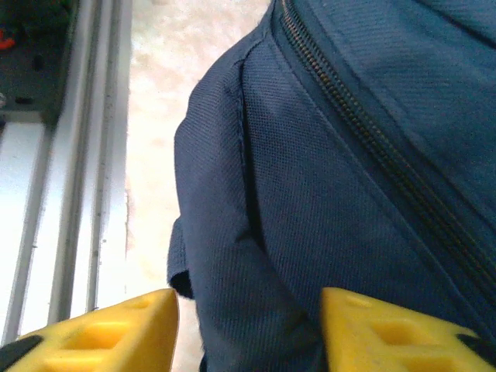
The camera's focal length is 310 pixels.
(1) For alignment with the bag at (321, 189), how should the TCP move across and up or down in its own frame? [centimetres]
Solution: 2.4 cm to the right and 2.8 cm up
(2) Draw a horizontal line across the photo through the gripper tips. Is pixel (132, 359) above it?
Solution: No
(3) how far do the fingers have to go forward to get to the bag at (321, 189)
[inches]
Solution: About 0.9 in
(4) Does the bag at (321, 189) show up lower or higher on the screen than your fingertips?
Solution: Higher
